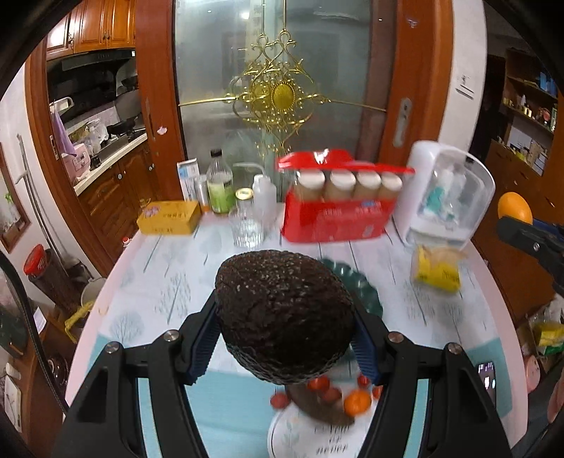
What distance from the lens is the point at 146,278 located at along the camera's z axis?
447 mm

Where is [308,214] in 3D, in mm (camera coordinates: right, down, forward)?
(60, -53, 461)

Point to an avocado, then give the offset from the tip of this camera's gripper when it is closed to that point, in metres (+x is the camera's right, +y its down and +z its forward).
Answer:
(283, 315), offset (0.001, -0.008, -0.057)

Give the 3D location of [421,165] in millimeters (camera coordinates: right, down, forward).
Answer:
(336, -178, 419)

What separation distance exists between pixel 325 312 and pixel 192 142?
0.66 meters

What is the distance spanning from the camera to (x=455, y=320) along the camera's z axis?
1.197 feet

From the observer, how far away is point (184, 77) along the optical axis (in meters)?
0.43

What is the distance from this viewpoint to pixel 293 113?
51.6cm

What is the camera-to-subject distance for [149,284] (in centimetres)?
43.5

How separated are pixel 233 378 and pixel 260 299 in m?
0.32

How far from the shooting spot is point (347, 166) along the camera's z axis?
1.354 ft

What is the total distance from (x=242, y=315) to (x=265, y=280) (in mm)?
16

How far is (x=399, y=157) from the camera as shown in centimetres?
56.6

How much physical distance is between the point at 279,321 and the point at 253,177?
534mm

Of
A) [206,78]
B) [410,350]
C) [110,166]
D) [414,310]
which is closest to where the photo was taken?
[410,350]

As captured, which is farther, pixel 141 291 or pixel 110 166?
pixel 110 166

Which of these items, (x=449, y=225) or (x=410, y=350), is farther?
(x=449, y=225)

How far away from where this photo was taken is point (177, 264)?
483 mm
